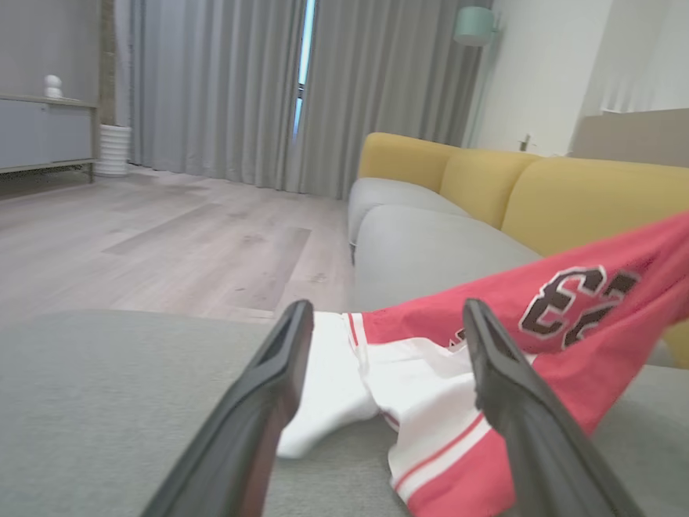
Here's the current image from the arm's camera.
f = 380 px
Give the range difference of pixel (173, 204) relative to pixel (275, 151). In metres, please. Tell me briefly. Approximately -1.12 m.
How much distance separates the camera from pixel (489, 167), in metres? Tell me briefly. Depth: 1.86 m.
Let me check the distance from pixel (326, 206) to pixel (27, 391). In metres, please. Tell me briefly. Around 3.01 m.
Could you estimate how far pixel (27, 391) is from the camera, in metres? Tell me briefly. Depth: 0.29 m.
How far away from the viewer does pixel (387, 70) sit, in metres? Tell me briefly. It's about 3.43 m away.
